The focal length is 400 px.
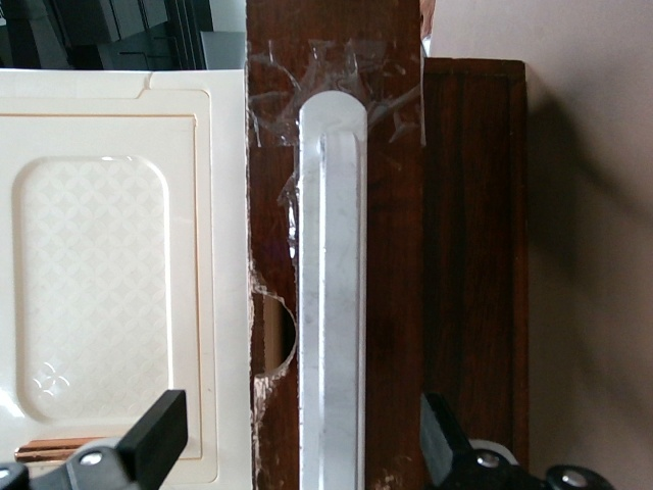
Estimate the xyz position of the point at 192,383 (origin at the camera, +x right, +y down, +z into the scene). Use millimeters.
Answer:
(-107, 103, 306)

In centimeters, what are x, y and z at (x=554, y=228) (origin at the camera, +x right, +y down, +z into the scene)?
(15.2, -1.5, 26.6)

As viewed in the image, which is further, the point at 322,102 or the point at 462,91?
the point at 462,91

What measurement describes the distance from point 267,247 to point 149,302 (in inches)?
6.73

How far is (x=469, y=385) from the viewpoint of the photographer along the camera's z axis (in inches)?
11.68

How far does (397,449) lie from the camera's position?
6.95 inches

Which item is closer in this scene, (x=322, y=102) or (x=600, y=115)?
(x=322, y=102)

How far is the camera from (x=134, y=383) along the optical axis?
306 mm

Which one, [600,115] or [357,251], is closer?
[357,251]

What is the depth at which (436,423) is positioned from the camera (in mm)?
125

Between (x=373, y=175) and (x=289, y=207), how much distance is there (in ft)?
0.13

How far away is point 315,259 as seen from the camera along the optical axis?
0.494 feet

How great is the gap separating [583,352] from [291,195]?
202 millimetres

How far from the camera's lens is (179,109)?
0.974 ft

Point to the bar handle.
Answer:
(332, 296)

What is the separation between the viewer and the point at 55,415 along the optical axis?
0.993ft

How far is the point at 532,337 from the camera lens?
297 millimetres

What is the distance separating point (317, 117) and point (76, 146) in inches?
9.25
